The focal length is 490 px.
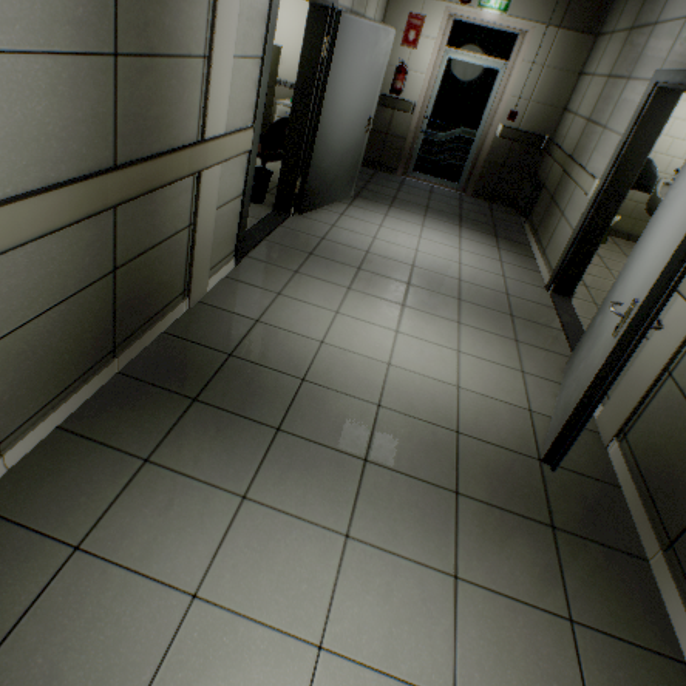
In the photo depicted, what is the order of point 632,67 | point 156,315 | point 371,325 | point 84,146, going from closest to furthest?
point 84,146 → point 156,315 → point 371,325 → point 632,67

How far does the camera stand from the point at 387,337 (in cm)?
384

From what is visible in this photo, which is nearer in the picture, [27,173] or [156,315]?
[27,173]

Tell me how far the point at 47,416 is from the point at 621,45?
6.93m

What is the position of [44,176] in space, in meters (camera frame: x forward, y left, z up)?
(1.75, 1.12, 0.62)

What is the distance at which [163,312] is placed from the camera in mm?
3142

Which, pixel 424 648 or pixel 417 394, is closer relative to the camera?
pixel 424 648

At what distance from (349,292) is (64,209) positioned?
9.03 ft

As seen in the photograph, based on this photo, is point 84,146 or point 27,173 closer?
point 27,173

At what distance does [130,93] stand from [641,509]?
3.29m

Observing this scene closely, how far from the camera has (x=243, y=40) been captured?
3.01m

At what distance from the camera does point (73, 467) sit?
7.11 feet

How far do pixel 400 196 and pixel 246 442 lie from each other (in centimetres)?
582

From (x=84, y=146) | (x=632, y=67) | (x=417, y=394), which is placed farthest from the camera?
(x=632, y=67)

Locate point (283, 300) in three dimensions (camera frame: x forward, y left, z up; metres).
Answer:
(3.93, 0.49, 0.35)

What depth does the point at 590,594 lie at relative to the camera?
2.35 meters

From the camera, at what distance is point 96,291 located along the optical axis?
2323 mm

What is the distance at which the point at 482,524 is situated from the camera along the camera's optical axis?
2.53 meters

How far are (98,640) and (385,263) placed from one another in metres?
4.12

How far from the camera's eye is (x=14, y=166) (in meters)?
1.60

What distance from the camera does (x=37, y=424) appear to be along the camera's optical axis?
219 centimetres

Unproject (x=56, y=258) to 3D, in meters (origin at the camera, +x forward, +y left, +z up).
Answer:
(1.96, 1.19, 0.35)

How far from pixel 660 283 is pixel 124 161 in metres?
2.54
